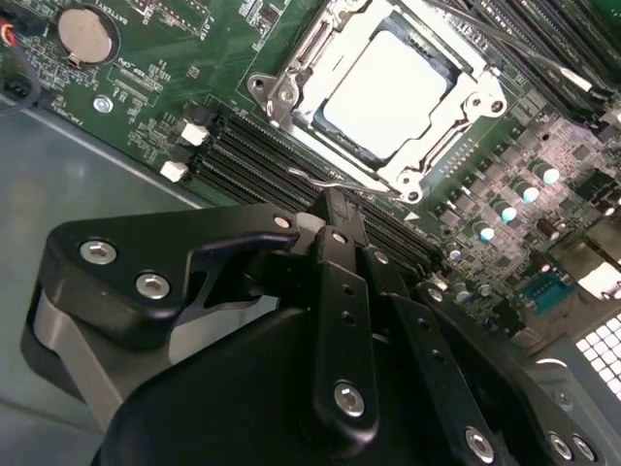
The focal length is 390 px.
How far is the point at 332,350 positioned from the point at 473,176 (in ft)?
0.508

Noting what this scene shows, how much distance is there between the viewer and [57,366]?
0.076m

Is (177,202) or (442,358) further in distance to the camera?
(177,202)

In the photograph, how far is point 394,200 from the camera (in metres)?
0.202

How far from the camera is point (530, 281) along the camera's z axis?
23.5 cm

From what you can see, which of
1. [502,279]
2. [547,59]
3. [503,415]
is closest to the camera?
[503,415]

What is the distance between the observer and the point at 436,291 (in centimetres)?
11.9

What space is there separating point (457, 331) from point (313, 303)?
4.4 cm

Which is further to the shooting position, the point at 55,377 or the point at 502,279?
the point at 502,279

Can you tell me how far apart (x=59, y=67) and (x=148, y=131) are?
43 millimetres

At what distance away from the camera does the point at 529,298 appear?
0.238 m

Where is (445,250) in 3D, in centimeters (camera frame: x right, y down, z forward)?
(7.8, 1.1, 21.9)

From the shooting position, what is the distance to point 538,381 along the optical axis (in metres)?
0.198

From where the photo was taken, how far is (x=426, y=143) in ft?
0.591

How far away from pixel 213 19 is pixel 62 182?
105 mm

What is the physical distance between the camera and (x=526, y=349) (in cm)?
22.9

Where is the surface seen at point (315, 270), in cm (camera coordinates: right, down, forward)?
(0.2, 1.0, 10.0)

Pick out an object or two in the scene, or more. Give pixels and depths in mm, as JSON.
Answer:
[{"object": "round coin battery", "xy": [85, 32], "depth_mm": 151}, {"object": "cpu", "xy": [387, 92], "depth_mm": 166}, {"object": "green motherboard", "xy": [176, 58], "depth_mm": 163}]
